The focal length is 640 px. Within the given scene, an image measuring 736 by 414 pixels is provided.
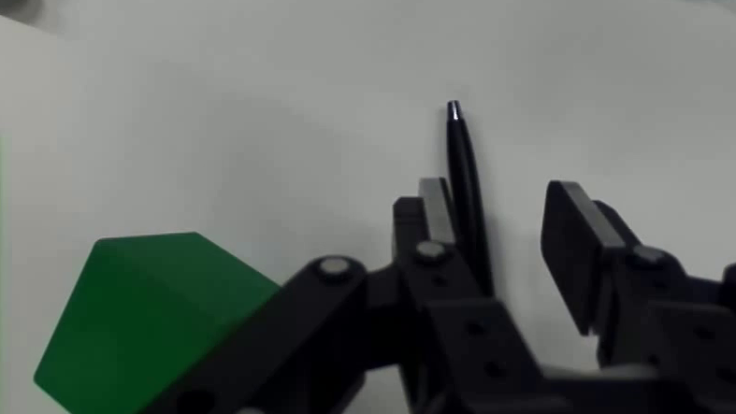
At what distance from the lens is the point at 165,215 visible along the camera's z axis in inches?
9.41

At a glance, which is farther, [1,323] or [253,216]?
[1,323]

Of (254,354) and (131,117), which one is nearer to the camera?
(254,354)

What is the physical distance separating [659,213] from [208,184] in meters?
0.15

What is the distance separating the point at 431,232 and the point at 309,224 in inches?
3.42

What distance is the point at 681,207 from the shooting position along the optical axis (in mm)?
181

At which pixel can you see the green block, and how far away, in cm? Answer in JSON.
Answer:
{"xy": [147, 318], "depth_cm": 18.0}

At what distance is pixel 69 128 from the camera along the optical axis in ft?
0.83

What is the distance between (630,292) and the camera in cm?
11.7

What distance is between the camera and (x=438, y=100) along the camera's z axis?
0.20 meters

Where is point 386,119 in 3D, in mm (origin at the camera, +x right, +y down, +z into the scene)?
(6, -29, 210)

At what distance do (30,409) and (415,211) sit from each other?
19.8 cm

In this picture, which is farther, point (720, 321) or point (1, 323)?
point (1, 323)

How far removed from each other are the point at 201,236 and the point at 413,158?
0.270ft

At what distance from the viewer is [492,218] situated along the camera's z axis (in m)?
0.20

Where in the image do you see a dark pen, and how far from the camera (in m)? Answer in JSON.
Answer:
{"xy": [463, 169], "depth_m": 0.196}

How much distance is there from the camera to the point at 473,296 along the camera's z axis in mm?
112

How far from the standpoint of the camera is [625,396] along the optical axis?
92 millimetres

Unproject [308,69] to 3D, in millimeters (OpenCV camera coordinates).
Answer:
(-21, -48, 219)
